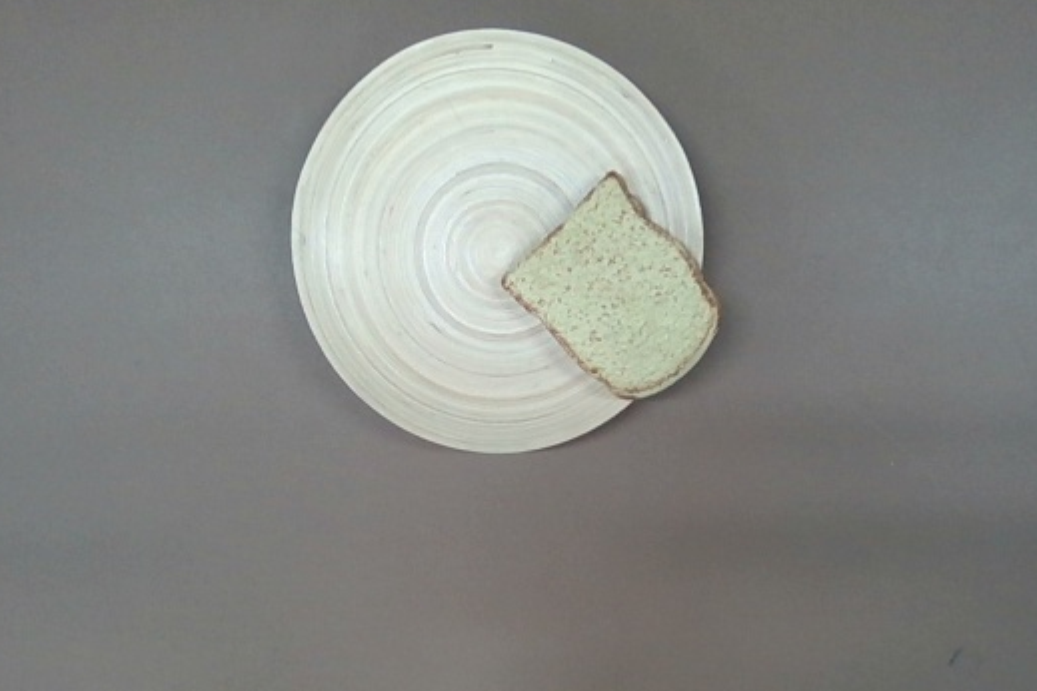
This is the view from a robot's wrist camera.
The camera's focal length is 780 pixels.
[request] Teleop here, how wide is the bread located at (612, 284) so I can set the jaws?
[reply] 142 millimeters
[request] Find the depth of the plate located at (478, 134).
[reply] 572 millimeters
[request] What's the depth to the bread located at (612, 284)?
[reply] 562 millimeters
